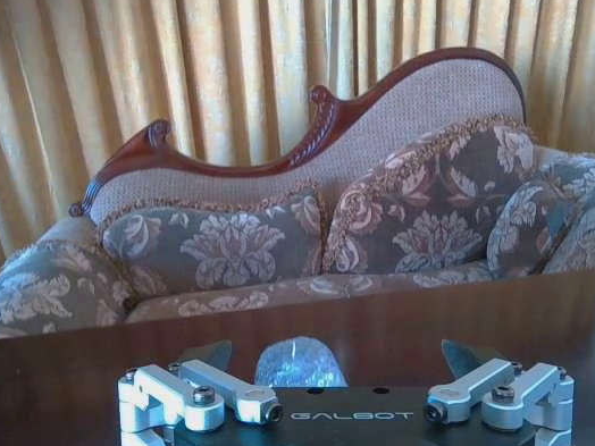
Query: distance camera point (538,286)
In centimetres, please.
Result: 50.4 centimetres
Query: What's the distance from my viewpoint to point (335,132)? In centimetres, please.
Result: 165.0 centimetres
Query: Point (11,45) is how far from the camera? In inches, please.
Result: 74.5 inches
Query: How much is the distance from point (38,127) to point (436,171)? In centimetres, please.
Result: 170.6 centimetres
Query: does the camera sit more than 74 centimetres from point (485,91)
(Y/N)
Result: Y
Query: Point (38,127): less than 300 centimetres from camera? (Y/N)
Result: Y
